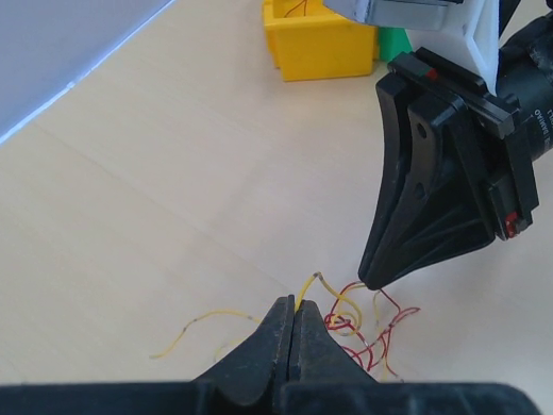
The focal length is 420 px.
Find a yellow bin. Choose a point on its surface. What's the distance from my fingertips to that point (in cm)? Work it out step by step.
Where the fingertips would meet: pixel (297, 306), depth ≈ 14.9 cm
Yellow bin: pixel (314, 43), depth ≈ 42.7 cm
Ahead = object depth - fingertip depth = 42.7 - 14.9 = 27.8 cm
Right of the fingertips ≈ 0.7 cm
Down from the fingertips ≈ -24.2 cm
Straight-line distance = √(ahead² + right² + down²) = √(27.8² + 0.7² + (-24.2)²) = 36.9 cm
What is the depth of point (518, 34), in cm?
20.1
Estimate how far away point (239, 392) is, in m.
0.070
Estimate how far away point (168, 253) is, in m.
0.388
